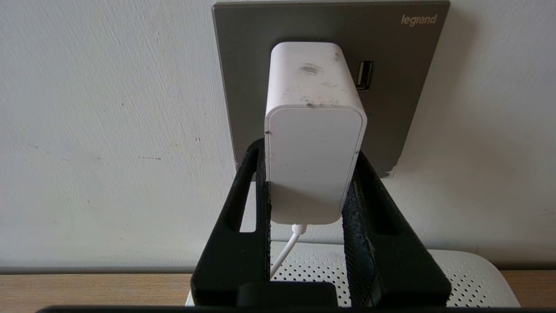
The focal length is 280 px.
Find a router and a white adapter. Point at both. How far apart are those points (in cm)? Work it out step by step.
Router: at (469, 278), depth ≈ 19.5 cm
White adapter: at (315, 152), depth ≈ 9.3 cm
Gap in the image plane ≈ 15.0 cm
Depth gap = 19.5 - 9.3 = 10.2 cm
Distance = √(gap in the image plane² + depth gap²) = √(15.0² + 10.2²) = 18.1 cm
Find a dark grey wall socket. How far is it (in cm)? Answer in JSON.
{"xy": [390, 109], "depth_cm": 13.8}
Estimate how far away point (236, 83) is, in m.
0.128
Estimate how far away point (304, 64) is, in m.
0.103
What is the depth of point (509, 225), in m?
0.216
